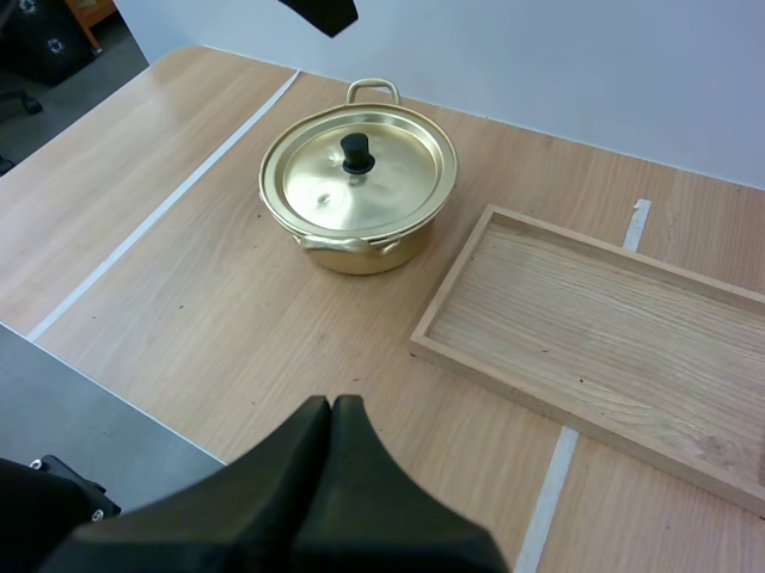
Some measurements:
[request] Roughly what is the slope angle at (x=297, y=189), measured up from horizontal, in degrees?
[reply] 9 deg
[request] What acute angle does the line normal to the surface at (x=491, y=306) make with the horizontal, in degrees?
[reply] 90 deg
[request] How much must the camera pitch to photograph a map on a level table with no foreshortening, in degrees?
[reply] 35 deg
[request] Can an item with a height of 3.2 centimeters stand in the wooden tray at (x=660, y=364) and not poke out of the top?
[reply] no
